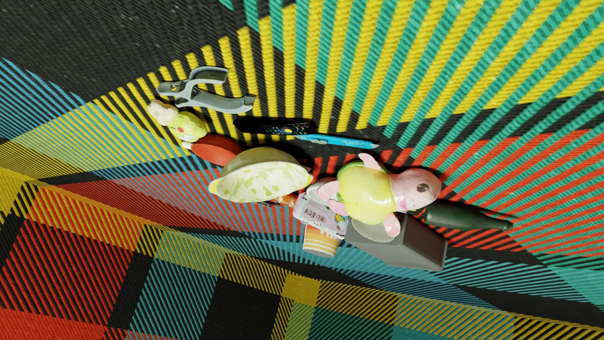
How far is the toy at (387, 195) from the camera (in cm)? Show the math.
Edges: (317, 193), (441, 182)
True size parallel to the image plane ≈ 23.8 cm
Size in pixels = sqrt((441 - 317)^2 + (193 - 182)^2) = 124 px
Focal length ≈ 430 px
Depth = focal length * true size / size in pixels = 430 * 23.8 / 124 = 82.5 cm
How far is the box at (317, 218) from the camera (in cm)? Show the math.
Edges: (295, 203), (345, 232)
True size parallel to the image plane ≈ 15.6 cm
Size in pixels = sqrt((345 - 295)^2 + (232 - 203)^2) = 58 px
Depth = focal length * true size / size in pixels = 430 * 15.6 / 58 = 115.7 cm
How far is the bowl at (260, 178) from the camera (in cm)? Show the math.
Edges: (208, 190), (299, 164)
True size parallel to the image plane ≈ 19.6 cm
Size in pixels = sqrt((299 - 208)^2 + (190 - 164)^2) = 95 px
Depth = focal length * true size / size in pixels = 430 * 19.6 / 95 = 88.7 cm
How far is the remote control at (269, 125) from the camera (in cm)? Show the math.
Edges: (234, 125), (315, 127)
True size parallel to the image plane ≈ 14.1 cm
Size in pixels = sqrt((315 - 234)^2 + (127 - 125)^2) = 81 px
Depth = focal length * true size / size in pixels = 430 * 14.1 / 81 = 74.9 cm
